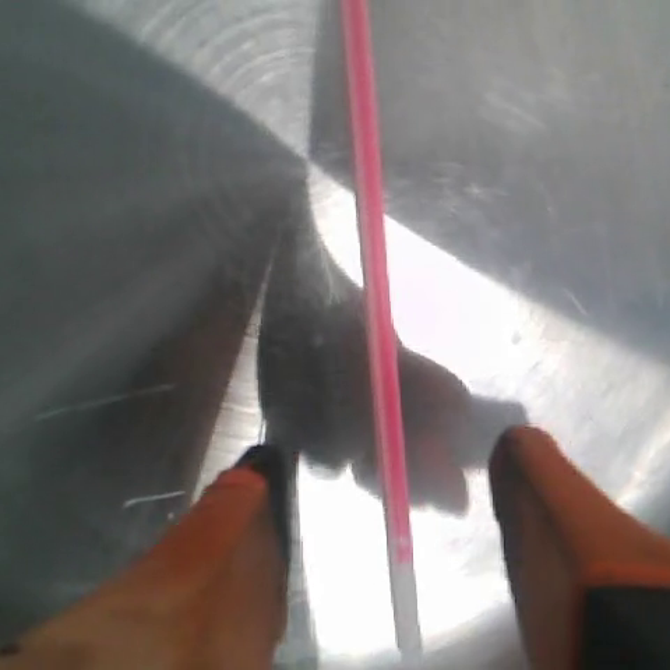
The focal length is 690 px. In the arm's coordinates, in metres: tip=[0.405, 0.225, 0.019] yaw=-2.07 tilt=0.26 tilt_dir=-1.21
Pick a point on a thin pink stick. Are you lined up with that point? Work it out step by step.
Thin pink stick: pixel (365, 84)
Spot straight below the gripper: (367, 432)
Gap right in the image ≈ -0.002 m
Gap up in the image ≈ 0.074 m
Image right, in the arm's axes = (cos(yaw), sin(yaw)) = (cos(-2.07), sin(-2.07)) = (-0.479, -0.878)
Image up, in the arm's axes = (-sin(yaw), cos(yaw)) = (0.878, -0.479)
Move = gap right × image right + gap up × image up = -0.002 × (-0.479, -0.878) + 0.074 × (0.878, -0.479) = (0.066, -0.034) m
Goal = tip + move = (0.405, 0.225) + (0.066, -0.034) = (0.471, 0.191) m
Length of the move = √(0.066² + (-0.034)²) = 0.074 m
Lined up (within 0.02 m)? 0.074 ≥ 0.02, so no
